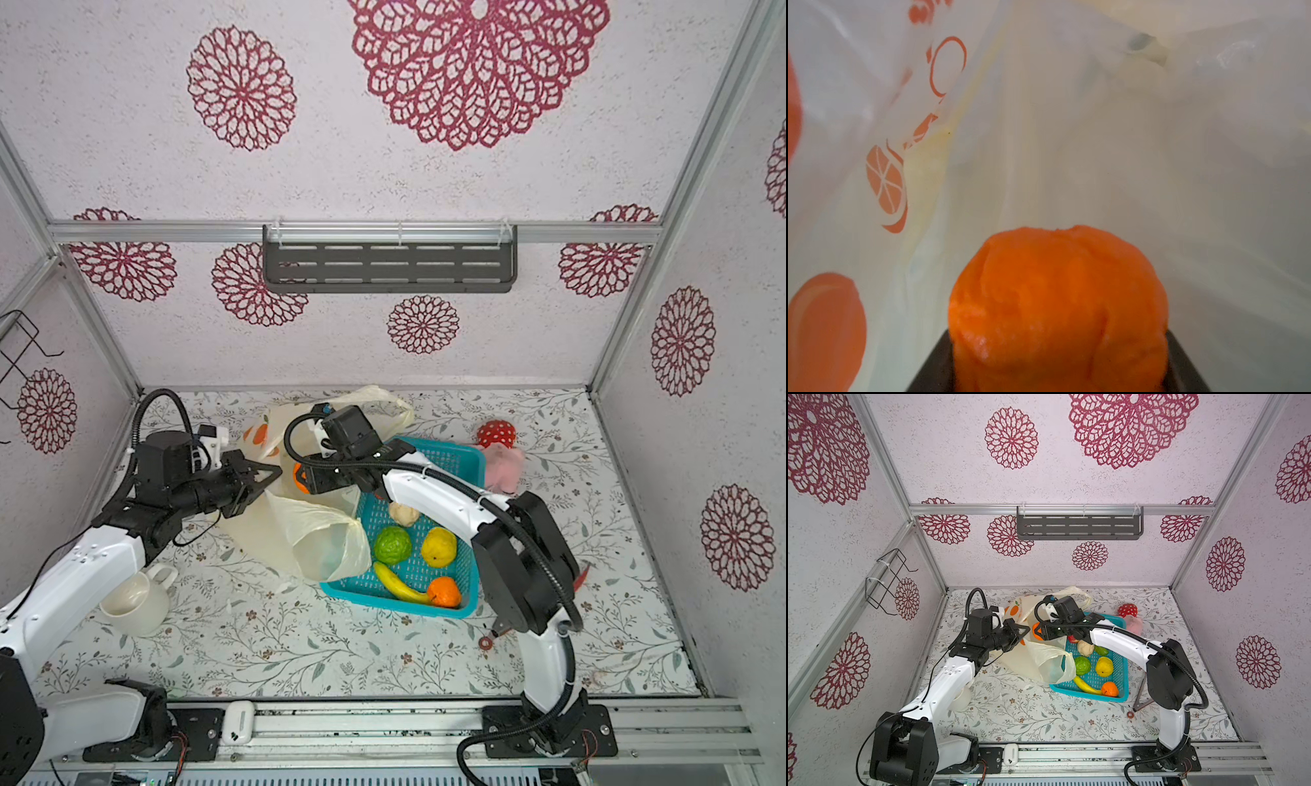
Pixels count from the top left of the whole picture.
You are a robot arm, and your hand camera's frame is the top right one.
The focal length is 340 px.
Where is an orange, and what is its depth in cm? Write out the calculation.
Pixel: (1057, 322)
Edge pixels: (953, 346), (1167, 346)
Size in the image = 1167 - 953 = 214 px
Physical size ≈ 4.6 cm
Distance from the camera = focal length · physical size / size in the image = 340 · 4.6 / 214 = 7.3 cm
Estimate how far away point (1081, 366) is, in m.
0.070
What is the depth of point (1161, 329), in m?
0.075
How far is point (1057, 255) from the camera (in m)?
0.079
